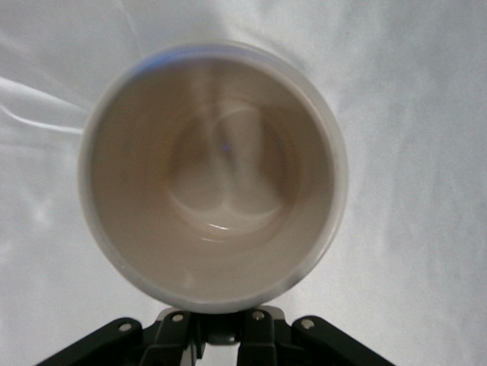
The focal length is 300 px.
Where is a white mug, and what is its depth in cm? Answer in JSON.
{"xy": [214, 158], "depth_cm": 17.8}
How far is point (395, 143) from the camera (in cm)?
24.3
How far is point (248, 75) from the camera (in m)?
0.136
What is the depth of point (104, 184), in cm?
11.5
